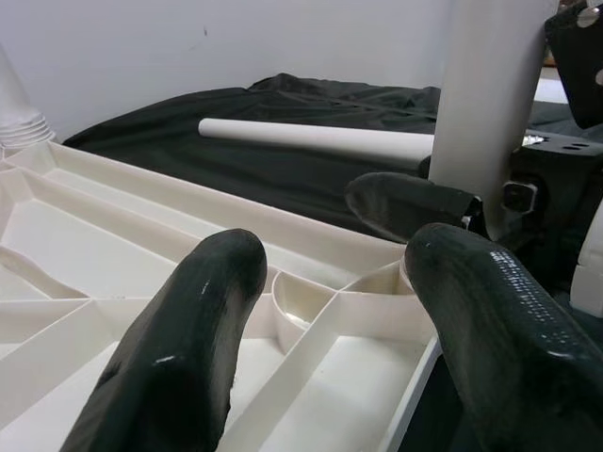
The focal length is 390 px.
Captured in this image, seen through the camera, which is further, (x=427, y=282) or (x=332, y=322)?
(x=332, y=322)

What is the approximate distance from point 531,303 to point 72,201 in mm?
340

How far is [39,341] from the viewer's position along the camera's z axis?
0.17 m

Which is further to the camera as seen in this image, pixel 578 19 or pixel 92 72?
pixel 92 72

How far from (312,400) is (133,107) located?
50.3 centimetres

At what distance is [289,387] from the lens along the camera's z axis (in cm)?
15.8

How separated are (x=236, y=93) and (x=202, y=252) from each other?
1.857 feet

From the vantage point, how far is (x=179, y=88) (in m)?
0.58

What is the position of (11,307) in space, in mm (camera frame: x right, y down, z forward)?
(-153, 41, 193)

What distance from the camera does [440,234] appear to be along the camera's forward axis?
9.1 centimetres

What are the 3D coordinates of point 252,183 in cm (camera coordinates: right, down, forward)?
(-5.5, -4.3, 37.1)

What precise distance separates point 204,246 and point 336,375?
0.355 feet

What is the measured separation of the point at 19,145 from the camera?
0.37m

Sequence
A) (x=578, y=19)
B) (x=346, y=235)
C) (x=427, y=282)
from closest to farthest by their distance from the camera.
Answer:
(x=427, y=282) → (x=578, y=19) → (x=346, y=235)

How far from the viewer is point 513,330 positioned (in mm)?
60

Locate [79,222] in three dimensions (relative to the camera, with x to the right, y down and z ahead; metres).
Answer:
(-0.179, -0.003, 0.293)

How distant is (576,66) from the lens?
5.50 inches

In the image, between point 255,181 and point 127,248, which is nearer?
point 127,248

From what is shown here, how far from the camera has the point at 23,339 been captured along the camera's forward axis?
19.3 cm

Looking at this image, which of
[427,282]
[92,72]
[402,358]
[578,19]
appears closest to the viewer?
[427,282]

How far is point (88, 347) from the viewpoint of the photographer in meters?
0.18

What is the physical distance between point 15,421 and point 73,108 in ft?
1.36
